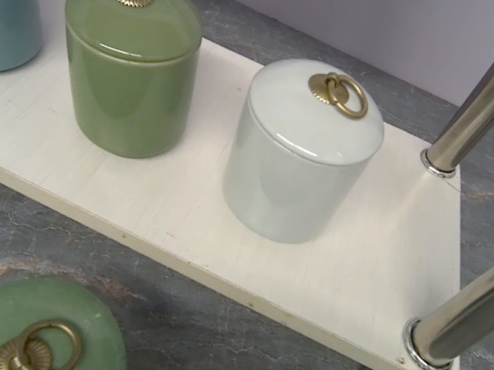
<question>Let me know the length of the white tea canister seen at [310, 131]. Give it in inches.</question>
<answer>3.9 in</answer>
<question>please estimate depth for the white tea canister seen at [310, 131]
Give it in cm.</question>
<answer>19.9 cm</answer>
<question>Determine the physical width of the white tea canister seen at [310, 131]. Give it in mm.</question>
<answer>68 mm</answer>
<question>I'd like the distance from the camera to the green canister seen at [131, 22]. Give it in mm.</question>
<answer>214 mm</answer>
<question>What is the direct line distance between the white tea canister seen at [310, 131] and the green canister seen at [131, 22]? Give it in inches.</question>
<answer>4.2 in</answer>
